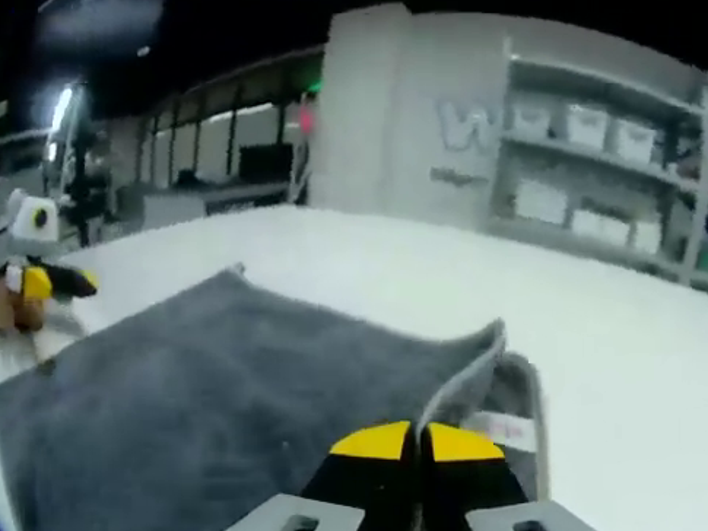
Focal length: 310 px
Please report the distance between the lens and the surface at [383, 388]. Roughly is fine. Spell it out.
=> twenty centimetres
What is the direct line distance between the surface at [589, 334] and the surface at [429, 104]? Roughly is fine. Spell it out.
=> two hundred fifty-two centimetres
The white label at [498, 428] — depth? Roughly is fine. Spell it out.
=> sixteen centimetres
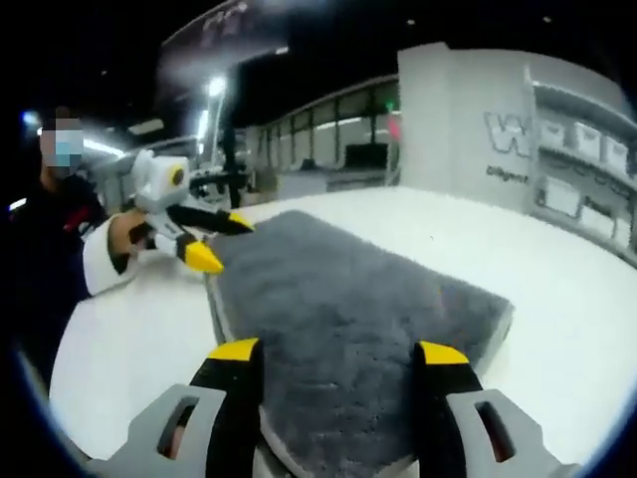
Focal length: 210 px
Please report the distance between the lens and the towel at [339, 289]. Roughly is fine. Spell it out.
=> fifteen centimetres
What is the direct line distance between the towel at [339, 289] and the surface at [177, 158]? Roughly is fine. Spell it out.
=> twenty-six centimetres
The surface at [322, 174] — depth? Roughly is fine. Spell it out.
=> two hundred eight centimetres
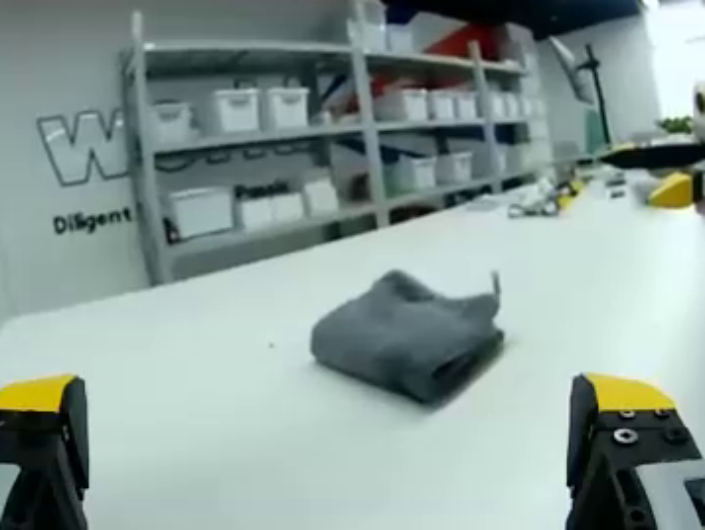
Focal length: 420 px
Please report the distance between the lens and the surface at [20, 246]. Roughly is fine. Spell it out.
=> one hundred ninety-five centimetres
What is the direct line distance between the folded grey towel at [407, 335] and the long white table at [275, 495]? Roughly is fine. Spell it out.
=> twenty-one centimetres
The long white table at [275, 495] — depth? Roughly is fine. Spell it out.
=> twenty-nine centimetres
